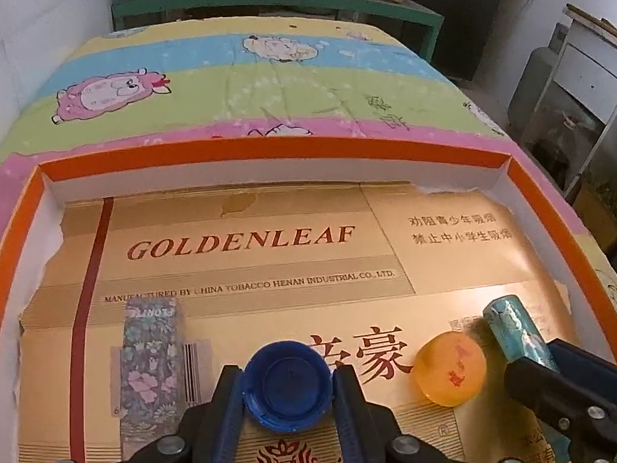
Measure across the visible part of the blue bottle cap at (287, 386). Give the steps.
Real size ≈ 3.1 cm
Edges: (287, 341), (287, 433)
Size in pixels = 433 - 341 = 92 px
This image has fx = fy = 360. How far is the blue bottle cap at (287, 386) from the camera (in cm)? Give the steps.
Depth = focal length · real size / size in pixels = 360 · 3.1 / 92 = 12.1 cm
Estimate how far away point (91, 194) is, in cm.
17.7
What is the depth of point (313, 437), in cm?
12.3
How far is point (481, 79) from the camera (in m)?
1.759
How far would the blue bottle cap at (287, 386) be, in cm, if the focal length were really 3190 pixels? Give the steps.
Depth = focal length · real size / size in pixels = 3190 · 3.1 / 92 = 107.5 cm
